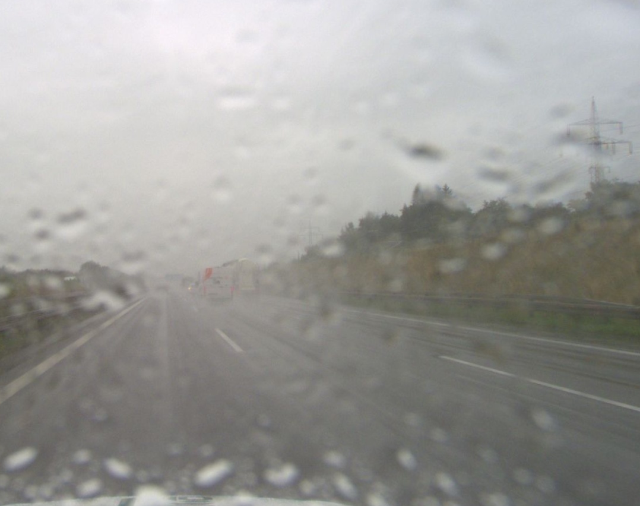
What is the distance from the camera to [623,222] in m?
32.6

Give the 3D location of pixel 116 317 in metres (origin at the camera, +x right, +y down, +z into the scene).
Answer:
(-9.05, 2.81, 23.99)

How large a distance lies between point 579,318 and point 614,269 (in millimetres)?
7741

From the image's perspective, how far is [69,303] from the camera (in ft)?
73.9

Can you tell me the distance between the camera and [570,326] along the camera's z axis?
19822 millimetres

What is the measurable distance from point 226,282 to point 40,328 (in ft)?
64.2

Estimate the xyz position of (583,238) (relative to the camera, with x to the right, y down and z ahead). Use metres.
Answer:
(11.86, -0.59, 32.77)

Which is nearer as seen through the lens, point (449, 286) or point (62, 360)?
point (62, 360)

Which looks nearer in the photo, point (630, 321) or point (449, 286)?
point (630, 321)

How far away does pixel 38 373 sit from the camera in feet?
28.5

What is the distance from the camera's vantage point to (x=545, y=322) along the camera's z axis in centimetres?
2090

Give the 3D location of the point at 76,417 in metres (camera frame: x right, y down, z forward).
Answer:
(-2.66, 1.79, 5.78)

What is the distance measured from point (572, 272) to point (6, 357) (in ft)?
81.0

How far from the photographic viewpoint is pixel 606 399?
8168 millimetres

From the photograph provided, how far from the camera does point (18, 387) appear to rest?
755 centimetres

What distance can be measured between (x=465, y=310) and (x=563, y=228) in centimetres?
1241

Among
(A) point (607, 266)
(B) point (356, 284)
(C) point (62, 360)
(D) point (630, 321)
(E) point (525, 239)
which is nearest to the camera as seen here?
(C) point (62, 360)

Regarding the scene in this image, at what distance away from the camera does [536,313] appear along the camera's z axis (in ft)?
73.7

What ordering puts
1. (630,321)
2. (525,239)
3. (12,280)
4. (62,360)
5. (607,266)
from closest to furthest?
(62,360) < (12,280) < (630,321) < (607,266) < (525,239)

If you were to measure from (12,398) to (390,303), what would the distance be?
2737cm

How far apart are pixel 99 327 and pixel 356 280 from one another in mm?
23376

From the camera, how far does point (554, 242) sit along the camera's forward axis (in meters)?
34.9

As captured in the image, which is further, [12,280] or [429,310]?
[429,310]
